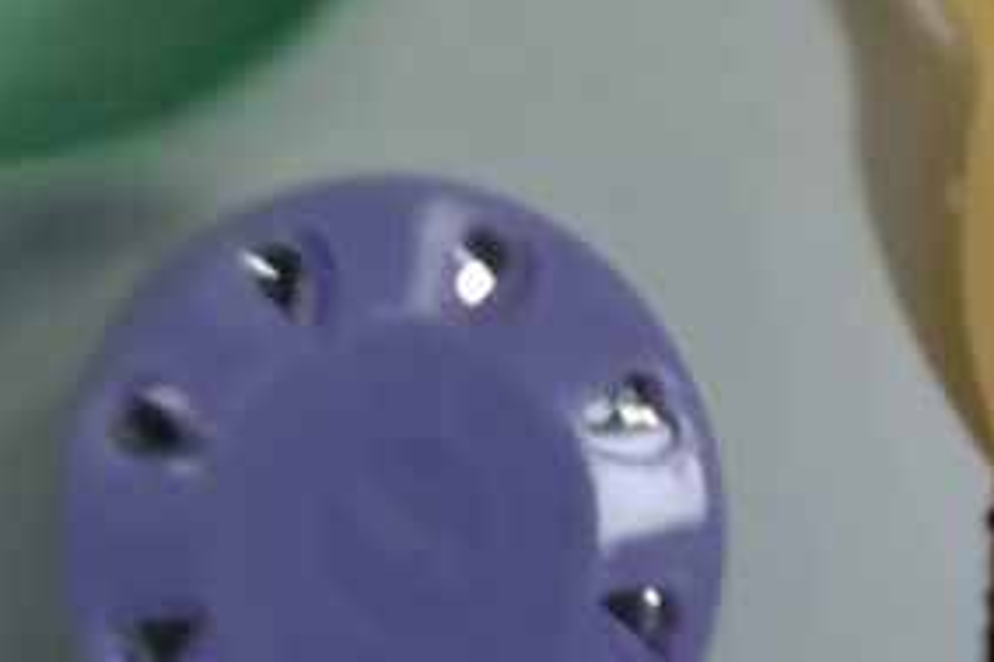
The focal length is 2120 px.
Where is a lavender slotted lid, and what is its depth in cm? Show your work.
Pixel: (393, 492)
Endpoints: (64, 527), (722, 527)
Size in pixels = 722 - 64 = 658 px
Physical size ≈ 6.9 cm
Distance = focal length × physical size / size in pixels = 2120 × 6.9 / 658 = 22.2 cm
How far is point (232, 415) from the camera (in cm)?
22.2
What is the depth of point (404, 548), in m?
0.220
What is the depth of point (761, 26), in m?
0.296
